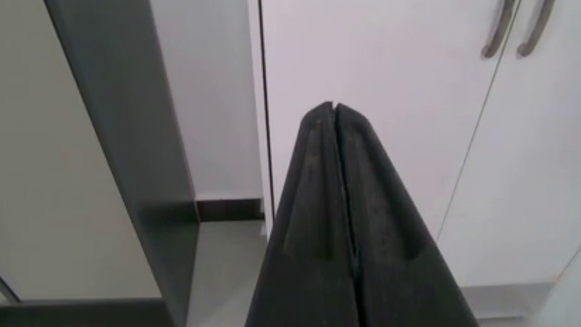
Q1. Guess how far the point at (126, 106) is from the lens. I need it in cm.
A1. 61.6 centimetres

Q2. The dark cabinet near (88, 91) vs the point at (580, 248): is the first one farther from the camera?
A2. no

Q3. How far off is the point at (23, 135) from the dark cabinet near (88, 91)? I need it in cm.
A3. 10.6 centimetres

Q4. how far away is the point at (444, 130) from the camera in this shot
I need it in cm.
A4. 55.9 centimetres

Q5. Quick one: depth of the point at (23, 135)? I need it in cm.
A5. 53.5 centimetres

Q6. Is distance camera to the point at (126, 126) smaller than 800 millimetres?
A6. yes

